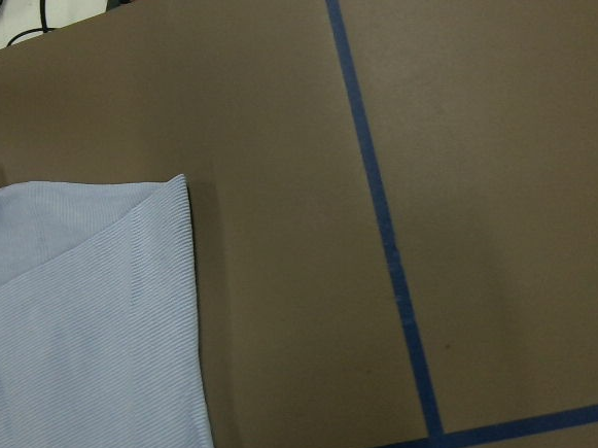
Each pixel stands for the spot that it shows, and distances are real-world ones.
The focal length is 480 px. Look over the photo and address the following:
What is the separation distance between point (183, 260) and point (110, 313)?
7.4cm

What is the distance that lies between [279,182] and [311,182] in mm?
25

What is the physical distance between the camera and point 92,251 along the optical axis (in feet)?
1.252

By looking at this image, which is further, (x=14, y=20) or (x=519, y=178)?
(x=14, y=20)

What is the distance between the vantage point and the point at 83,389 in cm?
35.5

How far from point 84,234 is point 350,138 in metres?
0.226

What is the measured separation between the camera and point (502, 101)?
342 millimetres

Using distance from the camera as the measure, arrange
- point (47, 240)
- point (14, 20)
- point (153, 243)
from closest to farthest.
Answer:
point (153, 243) → point (47, 240) → point (14, 20)

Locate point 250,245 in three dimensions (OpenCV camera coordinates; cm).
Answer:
(-3.6, 1.6, 35.8)

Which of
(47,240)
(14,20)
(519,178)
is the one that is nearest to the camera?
(519,178)

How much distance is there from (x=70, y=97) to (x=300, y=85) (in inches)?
8.14

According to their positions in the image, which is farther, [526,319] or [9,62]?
[9,62]

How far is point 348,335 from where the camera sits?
329mm

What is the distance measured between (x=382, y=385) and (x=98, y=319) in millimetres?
219

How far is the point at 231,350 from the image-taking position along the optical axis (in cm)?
34.3

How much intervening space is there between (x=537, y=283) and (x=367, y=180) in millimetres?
134

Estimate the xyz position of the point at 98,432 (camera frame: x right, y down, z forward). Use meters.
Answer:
(-0.145, 0.150, 0.345)

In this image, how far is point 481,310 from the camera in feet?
1.031

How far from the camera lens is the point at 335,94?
1.218ft

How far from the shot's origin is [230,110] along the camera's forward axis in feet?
1.272

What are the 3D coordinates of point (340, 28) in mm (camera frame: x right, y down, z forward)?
(33, -157, 383)

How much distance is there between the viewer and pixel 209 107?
39.2cm

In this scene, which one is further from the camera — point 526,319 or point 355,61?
point 355,61
